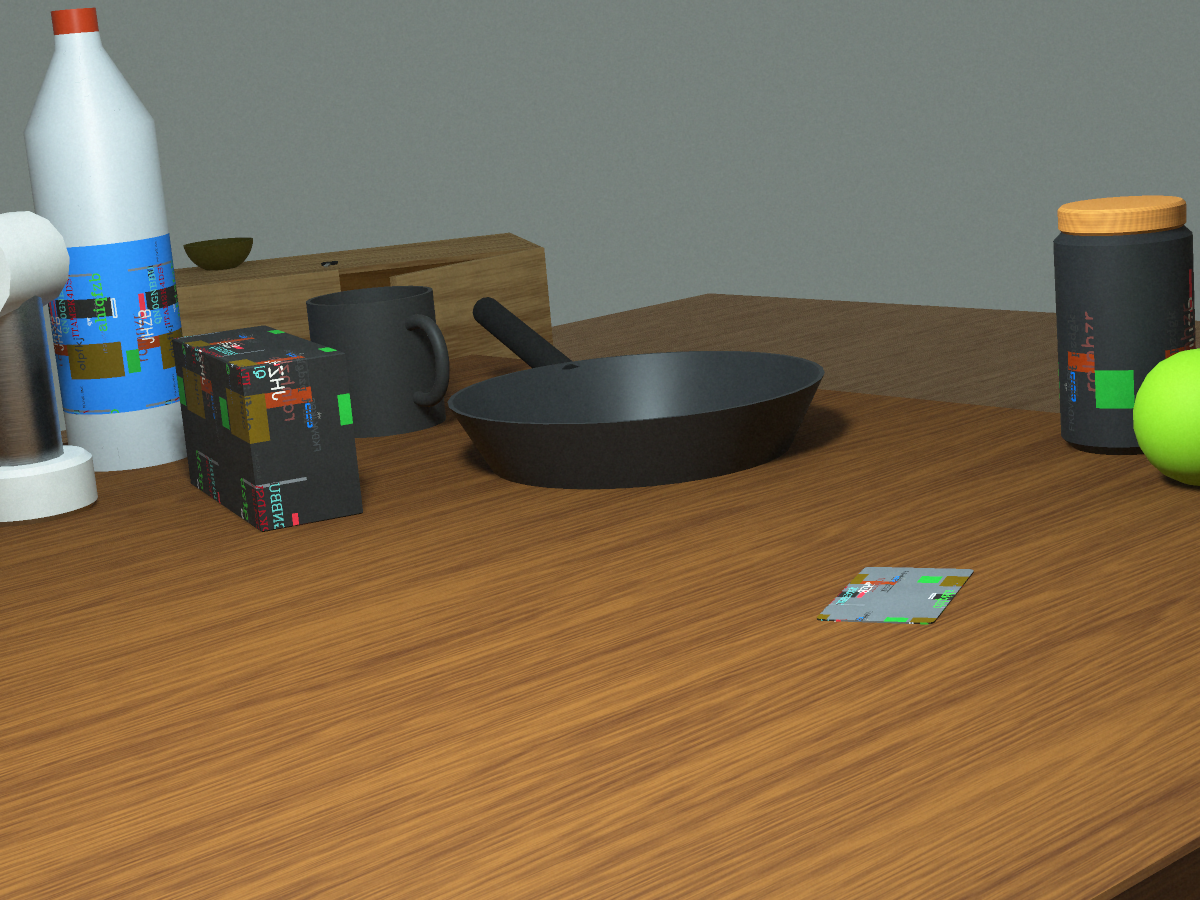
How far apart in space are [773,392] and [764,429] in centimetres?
13.1

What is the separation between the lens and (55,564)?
114.3 cm

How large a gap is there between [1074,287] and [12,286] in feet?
2.063

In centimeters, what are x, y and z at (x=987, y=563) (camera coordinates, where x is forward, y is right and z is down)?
(97.9, 18.7, 5.5)

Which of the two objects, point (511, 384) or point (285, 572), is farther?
point (511, 384)

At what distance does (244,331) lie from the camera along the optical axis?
1307 mm

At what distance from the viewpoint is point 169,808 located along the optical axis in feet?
2.471

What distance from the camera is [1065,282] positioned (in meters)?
1.174

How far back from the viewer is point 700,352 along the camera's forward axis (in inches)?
54.82

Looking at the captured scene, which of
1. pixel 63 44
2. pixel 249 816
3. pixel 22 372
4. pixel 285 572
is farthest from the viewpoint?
pixel 63 44

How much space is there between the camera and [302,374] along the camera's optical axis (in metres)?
1.171

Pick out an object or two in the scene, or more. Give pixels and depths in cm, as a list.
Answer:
- box [268,426]: 116.7 cm
- mug [386,355]: 142.0 cm

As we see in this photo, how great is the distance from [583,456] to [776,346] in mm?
5222

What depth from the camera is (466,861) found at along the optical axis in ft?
2.233

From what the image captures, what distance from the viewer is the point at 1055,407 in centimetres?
508.2

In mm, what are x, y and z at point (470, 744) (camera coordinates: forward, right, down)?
(793, -51, 115)

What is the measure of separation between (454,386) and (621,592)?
64.8 cm
